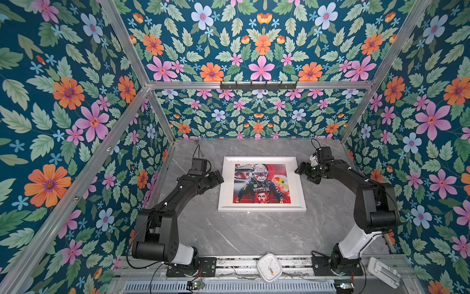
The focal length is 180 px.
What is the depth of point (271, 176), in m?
1.031
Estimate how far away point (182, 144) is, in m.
1.215
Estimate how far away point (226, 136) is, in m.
1.237
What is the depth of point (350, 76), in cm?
92.9
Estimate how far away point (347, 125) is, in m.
1.167
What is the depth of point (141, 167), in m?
0.943
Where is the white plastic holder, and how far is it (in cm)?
(376, 267), 72.8 cm
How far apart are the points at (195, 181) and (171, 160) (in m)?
0.588
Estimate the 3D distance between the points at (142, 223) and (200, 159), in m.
0.323
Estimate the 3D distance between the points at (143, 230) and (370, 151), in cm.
111.6
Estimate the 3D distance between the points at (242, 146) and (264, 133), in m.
0.177
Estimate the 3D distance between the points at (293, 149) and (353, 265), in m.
0.678
